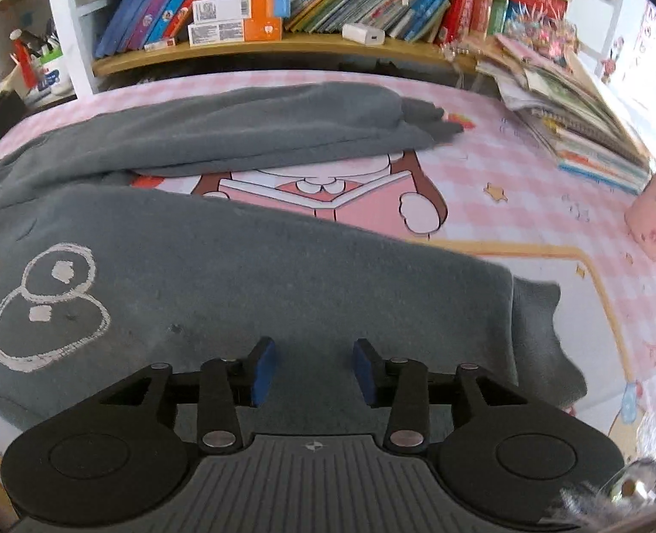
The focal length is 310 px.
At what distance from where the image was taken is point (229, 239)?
0.17m

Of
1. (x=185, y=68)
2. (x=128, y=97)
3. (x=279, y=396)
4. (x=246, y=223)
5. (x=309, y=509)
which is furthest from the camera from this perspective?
(x=185, y=68)

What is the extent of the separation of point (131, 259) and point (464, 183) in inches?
10.71

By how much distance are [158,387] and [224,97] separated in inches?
12.92

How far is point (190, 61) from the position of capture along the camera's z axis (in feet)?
1.43

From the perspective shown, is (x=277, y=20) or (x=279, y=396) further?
(x=277, y=20)

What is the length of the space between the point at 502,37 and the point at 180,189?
0.52m

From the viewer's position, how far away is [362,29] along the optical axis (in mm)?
372

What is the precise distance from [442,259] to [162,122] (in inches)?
11.83

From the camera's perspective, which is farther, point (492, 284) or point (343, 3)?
point (343, 3)

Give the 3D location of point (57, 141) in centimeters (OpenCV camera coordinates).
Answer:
(-32.2, -15.3, 25.8)

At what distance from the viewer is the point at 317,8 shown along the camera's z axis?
15.04 inches

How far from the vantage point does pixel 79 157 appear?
0.21 m

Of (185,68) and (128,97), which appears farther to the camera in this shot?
(185,68)

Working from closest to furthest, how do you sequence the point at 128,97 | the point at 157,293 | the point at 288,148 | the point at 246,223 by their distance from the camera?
the point at 157,293 < the point at 246,223 < the point at 288,148 < the point at 128,97

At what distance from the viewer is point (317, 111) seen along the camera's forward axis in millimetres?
293

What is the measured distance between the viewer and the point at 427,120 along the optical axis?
12.11 inches

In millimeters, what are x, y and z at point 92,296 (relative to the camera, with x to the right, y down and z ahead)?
(-142, 18, 154)

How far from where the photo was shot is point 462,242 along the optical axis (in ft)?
0.73

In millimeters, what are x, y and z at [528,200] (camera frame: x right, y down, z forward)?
(199, -65, 266)

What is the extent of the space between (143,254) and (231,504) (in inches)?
6.42

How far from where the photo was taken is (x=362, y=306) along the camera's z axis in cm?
15.6

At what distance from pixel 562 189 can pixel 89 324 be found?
453 mm
